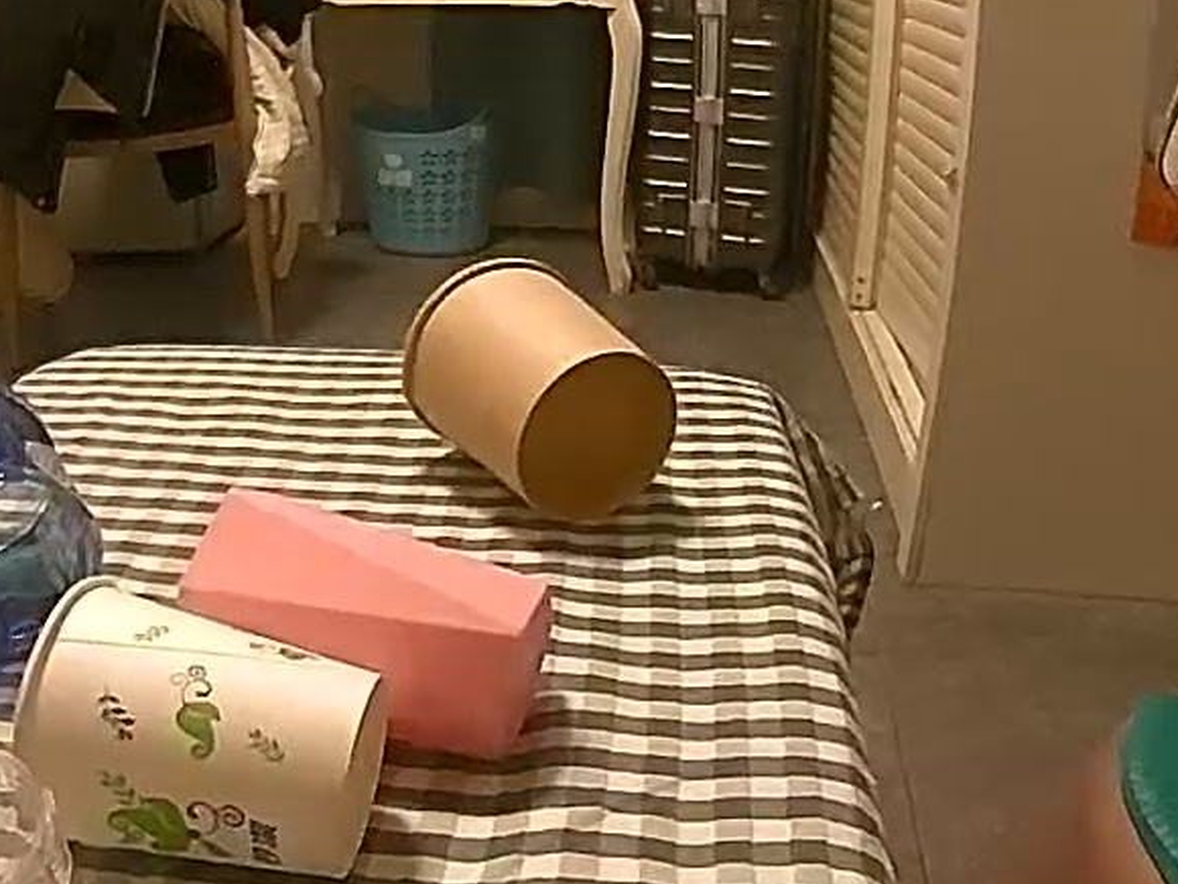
Prompt: After rotating the image 360 degrees, is the pink pouch on the left or right of the white paper cup at pixel [179, 734]? Format: JSON
Response: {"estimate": "right"}

Prompt: To back away from the white paper cup at pixel [179, 734], should the gripper move toward the right or left side of the image? Format: JSON
Response: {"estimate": "right"}

Prompt: Were both items moved onto the same ray from the camera without changing their distances, which would be the occluder, the white paper cup at pixel [179, 734] or the brown paper cup at pixel [518, 366]? Format: JSON
Response: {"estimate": "the white paper cup"}

